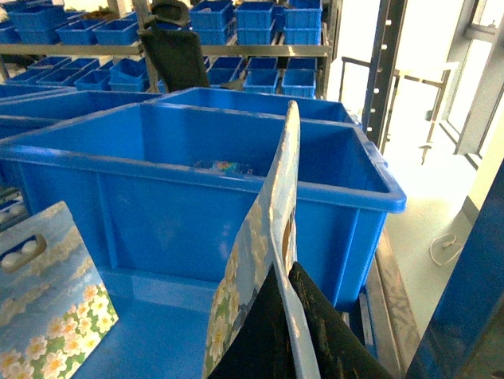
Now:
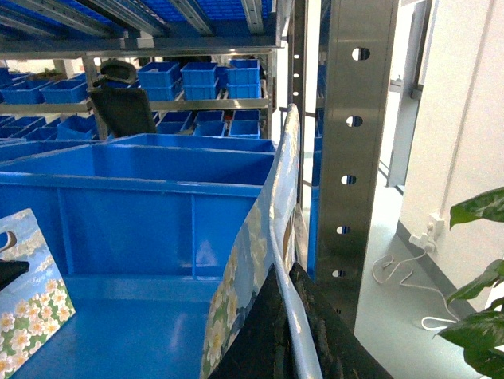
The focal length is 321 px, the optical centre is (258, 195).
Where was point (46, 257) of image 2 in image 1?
[84, 259]
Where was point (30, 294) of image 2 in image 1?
[66, 308]
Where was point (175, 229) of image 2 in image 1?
[234, 232]
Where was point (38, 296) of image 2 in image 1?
[75, 308]
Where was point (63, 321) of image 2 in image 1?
[104, 333]
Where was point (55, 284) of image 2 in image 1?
[95, 290]
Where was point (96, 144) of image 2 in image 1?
[145, 102]
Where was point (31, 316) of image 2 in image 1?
[67, 333]
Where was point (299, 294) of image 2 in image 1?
on the gripper
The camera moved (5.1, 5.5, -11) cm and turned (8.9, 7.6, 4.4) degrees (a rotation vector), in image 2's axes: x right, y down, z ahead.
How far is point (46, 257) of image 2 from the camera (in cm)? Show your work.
Same point in image 1: (84, 259)
Lens distortion: small
Corrected for the turn = (84, 259) rotated by (-8.9, -7.6, -4.4) degrees = (22, 339)
Parallax in y = 339 - 257 = 82 px
Pixels from centre = 339 - 195 = 144 px
Depth = (focal length · move down - pixels from centre · move ahead) / parallax = (321 · 5.5 - 144 · (-11)) / 82 = (1765.5 - (-1584)) / 82 = 3349.5 / 82 = 40.8 cm
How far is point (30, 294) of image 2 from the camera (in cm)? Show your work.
Same point in image 1: (66, 308)
Lens distortion: small
Corrected for the turn = (66, 308) rotated by (-8.9, -7.6, -4.4) degrees = (-3, 402)
Parallax in y = 402 - 294 = 108 px
Pixels from centre = 402 - 195 = 207 px
Depth = (focal length · move down - pixels from centre · move ahead) / parallax = (321 · 5.5 - 207 · (-11)) / 108 = (1765.5 - (-2277)) / 108 = 4042.5 / 108 = 37.4 cm
